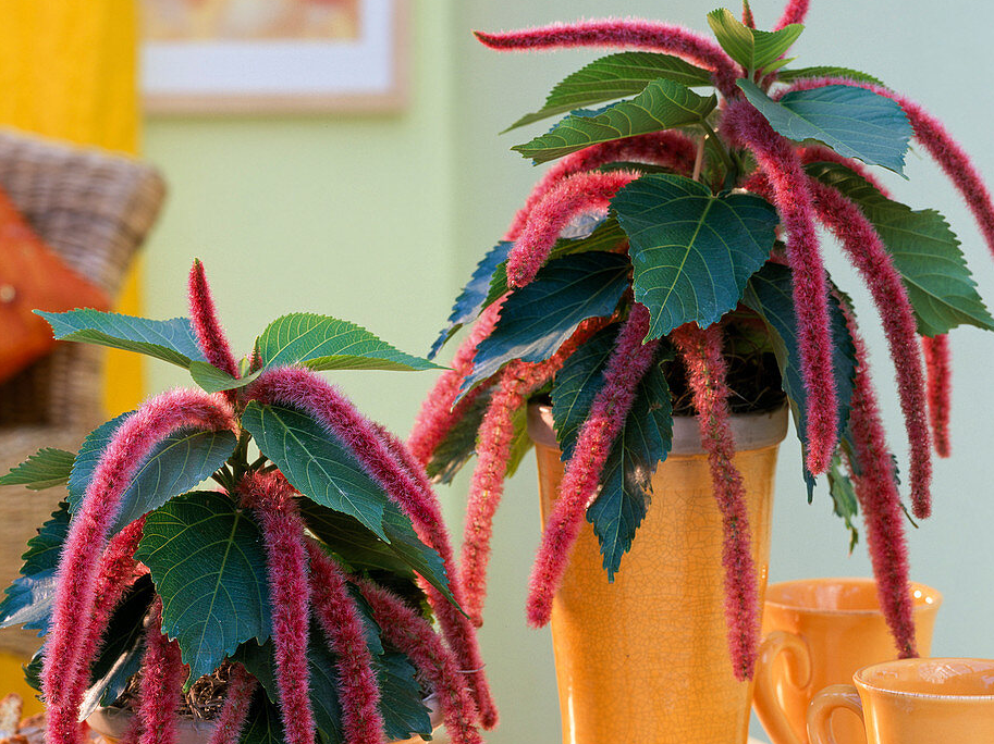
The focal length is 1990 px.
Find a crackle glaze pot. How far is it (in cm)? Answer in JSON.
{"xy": [658, 652], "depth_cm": 93.9}
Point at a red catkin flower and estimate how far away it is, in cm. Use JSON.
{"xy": [86, 592], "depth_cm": 76.5}
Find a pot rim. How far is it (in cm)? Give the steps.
Pixel: (682, 431)
Opposite edges: (526, 426), (787, 431)
Span in pixels = √((787 - 526)² + (431 - 426)²) = 261 px
Physical span ≈ 12.1 cm
Depth = focal length · physical span / span in pixels = 1990 · 12.1 / 261 = 92.3 cm
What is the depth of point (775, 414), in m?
0.933
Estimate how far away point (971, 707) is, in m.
0.803
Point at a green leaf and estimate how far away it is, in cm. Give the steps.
Pixel: (633, 470)
Opposite edges: (609, 578), (661, 362)
Span in pixels = √((661 - 609)² + (578 - 362)²) = 222 px
Physical span ≈ 9.7 cm
Depth = focal length · physical span / span in pixels = 1990 · 9.7 / 222 = 87.0 cm
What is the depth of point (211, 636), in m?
0.782
